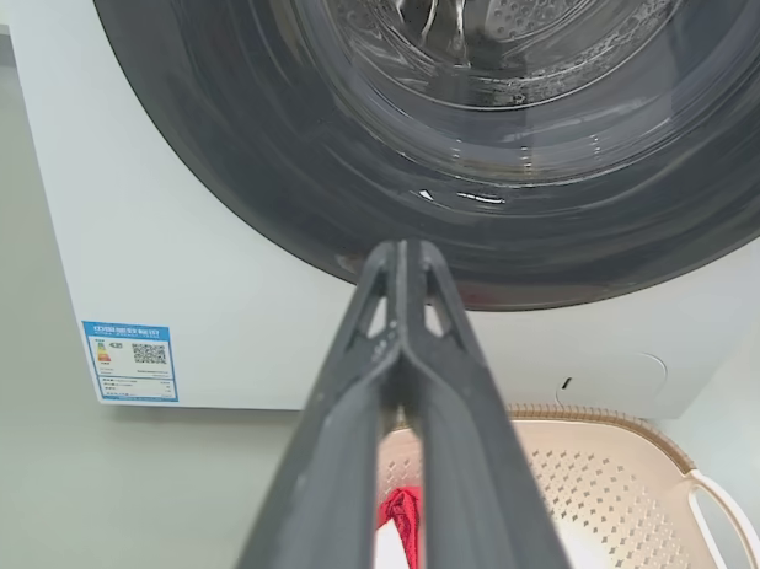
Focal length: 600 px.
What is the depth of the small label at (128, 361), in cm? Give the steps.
Real span ≈ 7.4 cm
Opposite edges: (91, 361), (172, 361)
Span in pixels = 172 - 91 = 81 px
Depth = focal length * real span / span in pixels = 600 * 7.4 / 81 = 54.8 cm
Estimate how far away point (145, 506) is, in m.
0.526
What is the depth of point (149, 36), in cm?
33.4
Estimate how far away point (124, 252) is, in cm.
45.6
